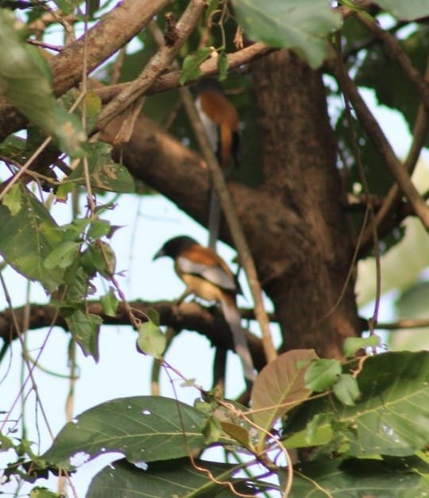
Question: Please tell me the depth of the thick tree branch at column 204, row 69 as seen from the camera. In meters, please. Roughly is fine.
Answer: 2.7 metres

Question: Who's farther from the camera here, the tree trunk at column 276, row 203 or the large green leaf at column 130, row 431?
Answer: the tree trunk

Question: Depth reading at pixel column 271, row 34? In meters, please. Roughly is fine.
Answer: 2.1 metres

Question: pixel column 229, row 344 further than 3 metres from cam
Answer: yes

